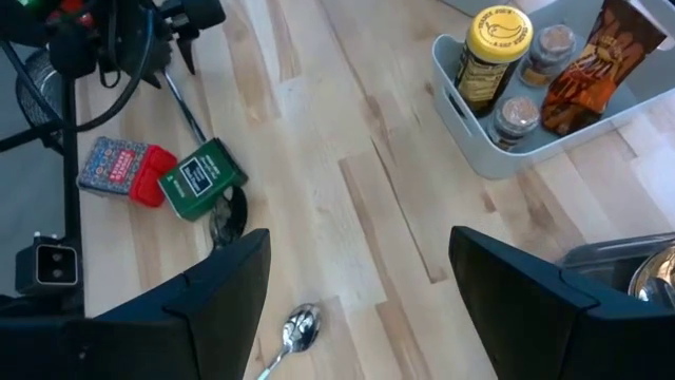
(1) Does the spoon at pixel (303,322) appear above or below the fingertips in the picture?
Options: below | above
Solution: below
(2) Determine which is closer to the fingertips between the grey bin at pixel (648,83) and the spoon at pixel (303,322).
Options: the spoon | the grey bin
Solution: the spoon
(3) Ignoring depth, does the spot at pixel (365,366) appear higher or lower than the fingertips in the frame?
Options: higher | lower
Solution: lower
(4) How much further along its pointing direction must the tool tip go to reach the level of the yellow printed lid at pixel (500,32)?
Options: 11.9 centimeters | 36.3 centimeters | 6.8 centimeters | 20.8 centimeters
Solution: 20.8 centimeters
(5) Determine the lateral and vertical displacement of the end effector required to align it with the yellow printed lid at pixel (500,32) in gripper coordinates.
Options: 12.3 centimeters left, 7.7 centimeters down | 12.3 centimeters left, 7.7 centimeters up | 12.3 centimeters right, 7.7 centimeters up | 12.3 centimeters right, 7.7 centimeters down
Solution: 12.3 centimeters right, 7.7 centimeters up
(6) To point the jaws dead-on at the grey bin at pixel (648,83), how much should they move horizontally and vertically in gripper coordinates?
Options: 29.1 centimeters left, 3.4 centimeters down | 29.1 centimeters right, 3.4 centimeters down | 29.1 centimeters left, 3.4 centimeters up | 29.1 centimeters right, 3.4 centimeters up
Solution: 29.1 centimeters right, 3.4 centimeters up
